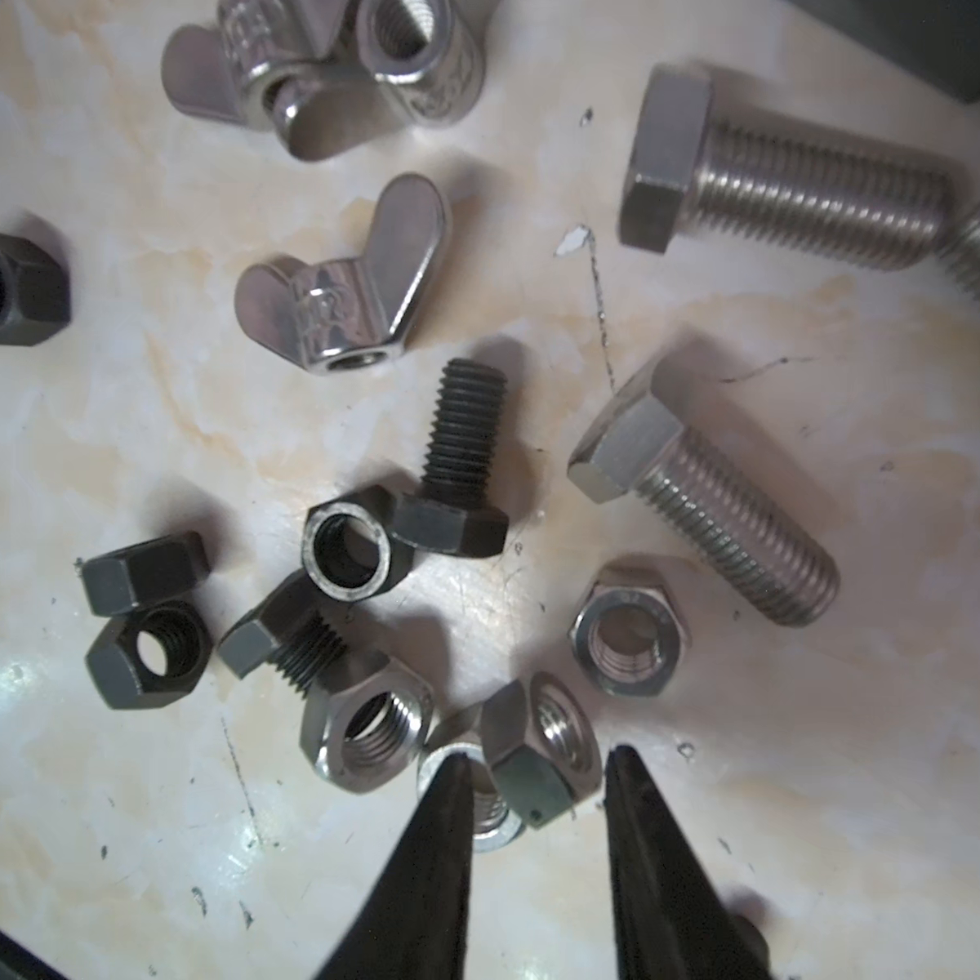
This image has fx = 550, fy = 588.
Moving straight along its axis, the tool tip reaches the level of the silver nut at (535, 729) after 0.011 meters.
